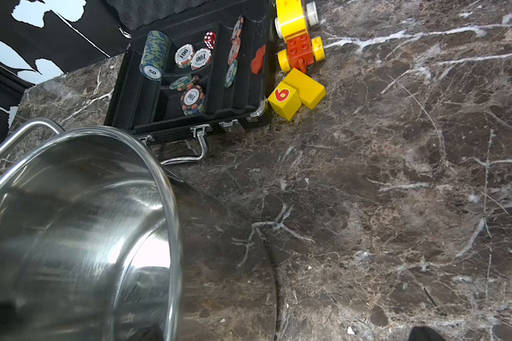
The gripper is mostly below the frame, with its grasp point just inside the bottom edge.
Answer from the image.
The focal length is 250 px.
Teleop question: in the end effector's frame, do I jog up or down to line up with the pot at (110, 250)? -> down
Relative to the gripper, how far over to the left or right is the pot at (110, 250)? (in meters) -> left by 0.217
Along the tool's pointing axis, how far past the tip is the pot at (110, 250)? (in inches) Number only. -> 7.5
